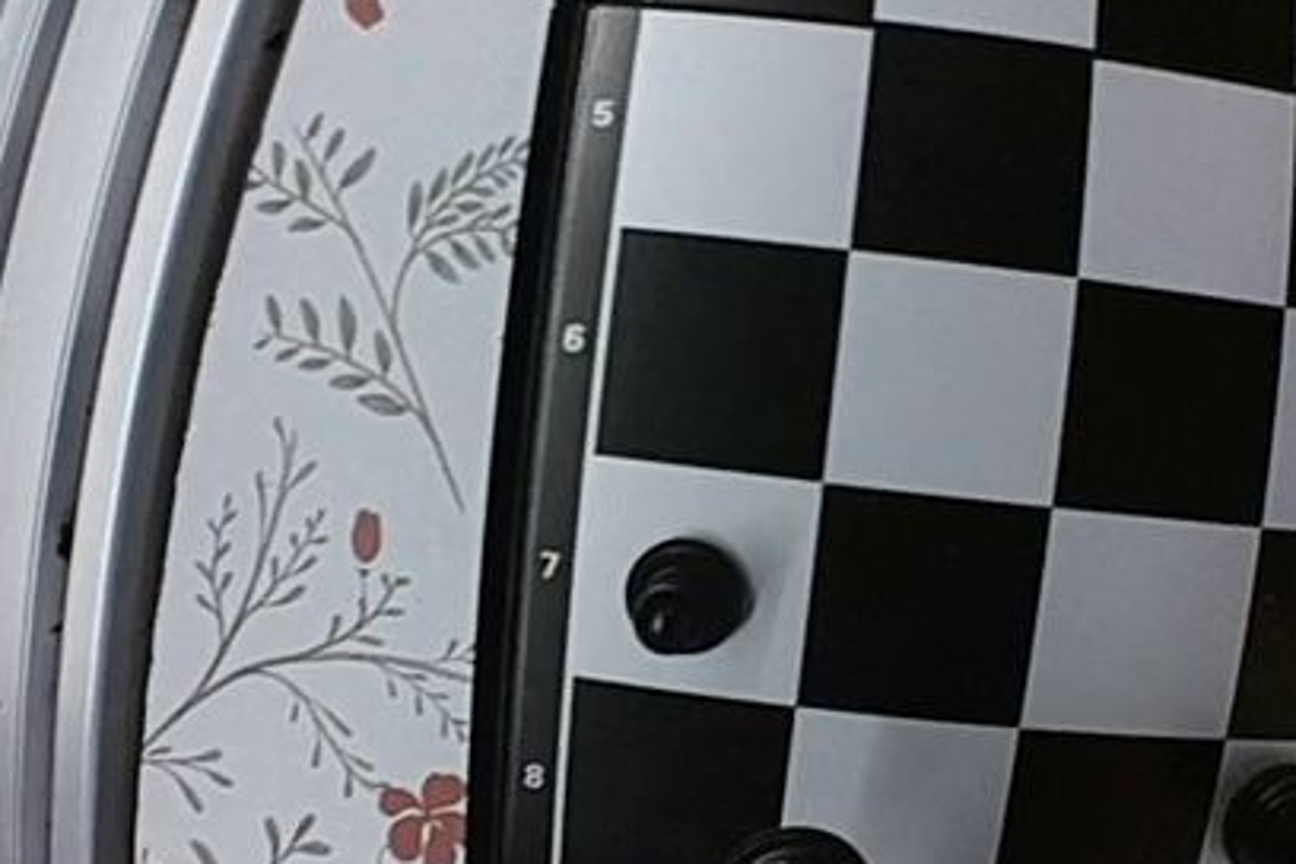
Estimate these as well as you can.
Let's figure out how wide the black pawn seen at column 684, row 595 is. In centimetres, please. Around 1.7 cm
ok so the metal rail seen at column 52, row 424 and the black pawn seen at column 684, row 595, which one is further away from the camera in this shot The metal rail
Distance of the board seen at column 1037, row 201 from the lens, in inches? Around 5.7 in
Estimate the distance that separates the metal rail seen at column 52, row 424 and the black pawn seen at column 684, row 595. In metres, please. Around 0.124 m
